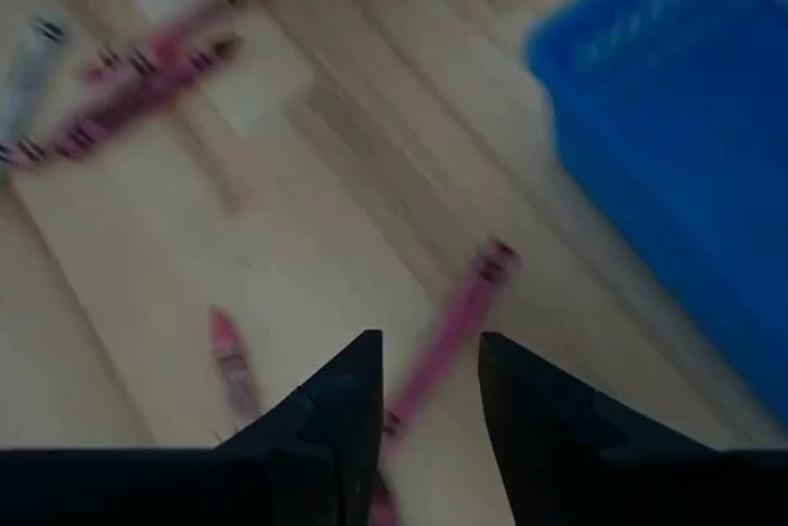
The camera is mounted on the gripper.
In a 1x2 grid whose cells are indexed by increasing x, which cell contains the red crayon at column 234, row 358, column 0 or column 1?
Answer: column 0
As a shutter curtain closes across the frame starting from the right, which is hidden last, the red crayon at column 234, row 358 or the magenta crayon at column 453, row 329?
Answer: the red crayon
In a selfie-style mirrored version of this photo, is the blue basket at column 723, row 162 on the left side?
Answer: yes
